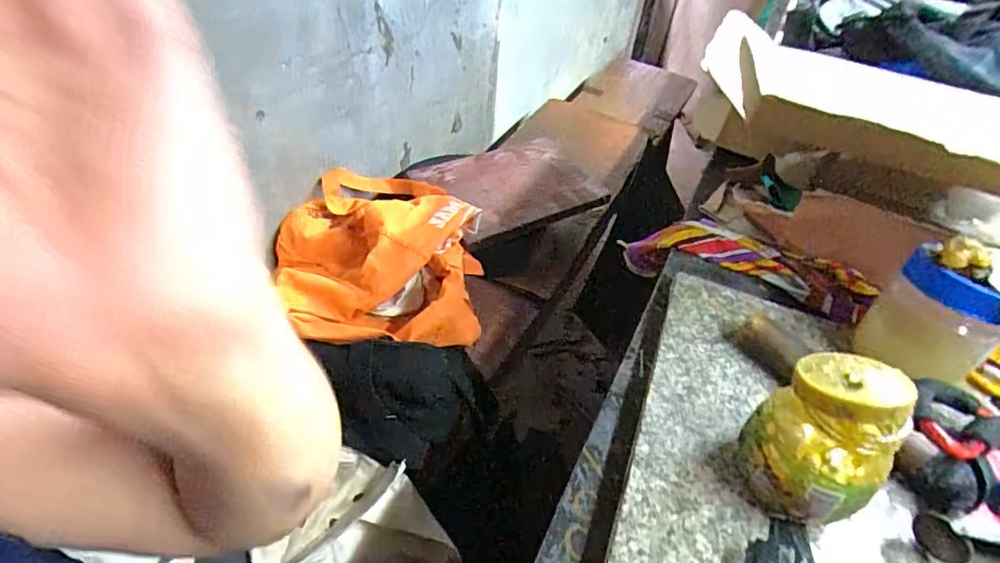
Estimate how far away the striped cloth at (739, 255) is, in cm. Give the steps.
Edges: (617, 240), (872, 299)
Physical size: about 26.2 cm
Size in the image = sqrt((872 - 617)^2 + (299 - 240)^2) = 262 px
Focal length: about 540 px
Depth = focal length * physical size / size in the image = 540 * 26.2 / 262 = 54.0 cm
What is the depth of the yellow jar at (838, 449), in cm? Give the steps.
Edges: (739, 431), (911, 431)
Physical size: about 9.8 cm
Size in the image = 911 - 739 = 172 px
Depth = focal length * physical size / size in the image = 540 * 9.8 / 172 = 30.8 cm
